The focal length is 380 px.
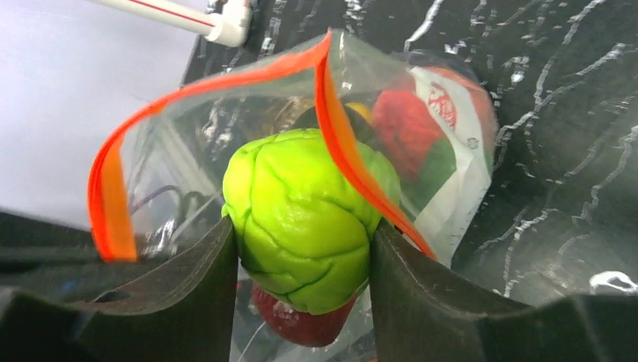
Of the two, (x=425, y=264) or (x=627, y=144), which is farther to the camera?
(x=627, y=144)

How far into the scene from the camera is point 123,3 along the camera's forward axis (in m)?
0.376

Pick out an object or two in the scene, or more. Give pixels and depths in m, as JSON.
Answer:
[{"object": "round green lumpy fruit", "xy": [303, 217], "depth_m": 0.122}]

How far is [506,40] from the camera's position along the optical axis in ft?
0.920

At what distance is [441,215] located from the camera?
178 millimetres

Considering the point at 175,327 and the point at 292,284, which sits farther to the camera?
the point at 292,284

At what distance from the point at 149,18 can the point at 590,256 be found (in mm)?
450

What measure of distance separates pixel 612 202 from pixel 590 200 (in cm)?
1.1

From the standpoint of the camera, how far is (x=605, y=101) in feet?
0.792

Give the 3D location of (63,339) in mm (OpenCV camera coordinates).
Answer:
(-29, 18, 42)

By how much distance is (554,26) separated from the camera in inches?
10.24

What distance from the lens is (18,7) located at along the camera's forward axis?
1.487ft

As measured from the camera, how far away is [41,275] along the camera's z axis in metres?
0.128

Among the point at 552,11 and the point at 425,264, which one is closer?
the point at 425,264

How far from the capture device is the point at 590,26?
247 mm

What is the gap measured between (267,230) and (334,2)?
0.337 m

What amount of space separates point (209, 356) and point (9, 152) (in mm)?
644

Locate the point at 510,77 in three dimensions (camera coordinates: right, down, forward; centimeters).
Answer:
(14.0, -7.5, 27.9)
